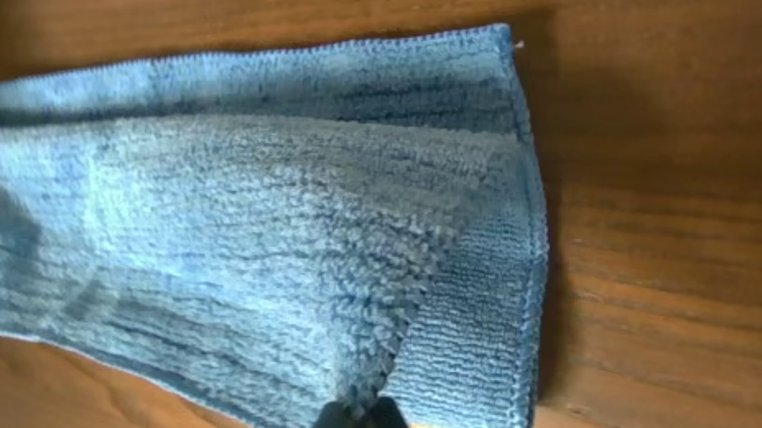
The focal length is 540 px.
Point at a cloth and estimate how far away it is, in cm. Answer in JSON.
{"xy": [246, 221], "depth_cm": 16.2}
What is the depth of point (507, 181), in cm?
14.3
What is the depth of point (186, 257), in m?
0.183
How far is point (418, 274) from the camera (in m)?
0.125
